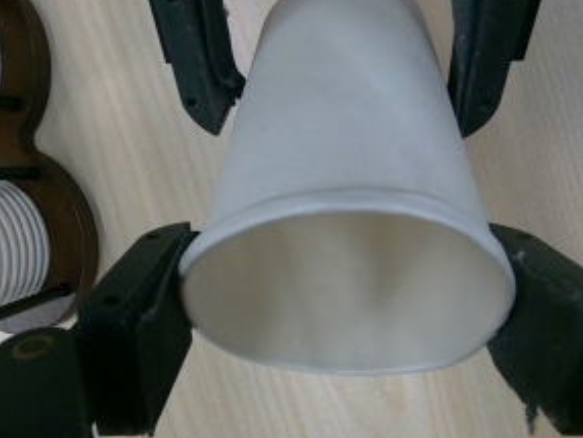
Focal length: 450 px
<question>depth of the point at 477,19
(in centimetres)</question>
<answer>About 9.4 centimetres from the camera.</answer>
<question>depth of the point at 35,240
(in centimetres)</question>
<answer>About 23.1 centimetres from the camera.</answer>
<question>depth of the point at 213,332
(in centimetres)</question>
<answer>About 8.5 centimetres from the camera.</answer>
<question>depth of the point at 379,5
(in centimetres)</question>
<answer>About 9.6 centimetres from the camera.</answer>
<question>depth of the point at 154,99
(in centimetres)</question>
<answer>About 22.5 centimetres from the camera.</answer>
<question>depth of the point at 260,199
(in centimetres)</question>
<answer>About 6.3 centimetres from the camera.</answer>
